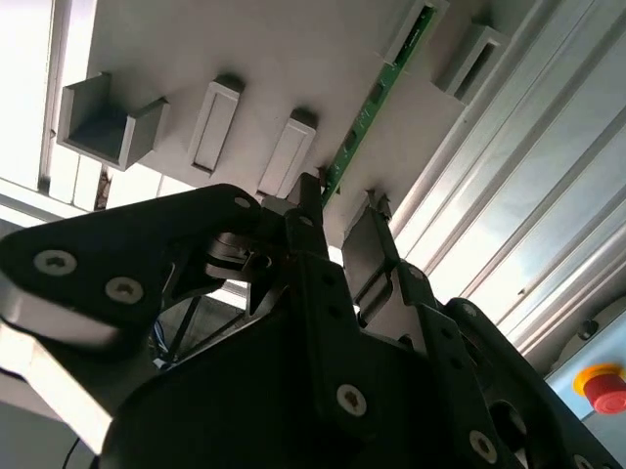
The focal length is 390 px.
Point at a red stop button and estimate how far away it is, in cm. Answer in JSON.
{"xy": [604, 387], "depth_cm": 27.1}
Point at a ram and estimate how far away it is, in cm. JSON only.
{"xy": [369, 102], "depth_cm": 22.0}
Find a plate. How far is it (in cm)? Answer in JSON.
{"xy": [244, 49], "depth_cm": 21.2}
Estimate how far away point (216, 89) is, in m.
0.21
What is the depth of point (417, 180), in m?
0.26
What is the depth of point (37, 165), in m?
0.26
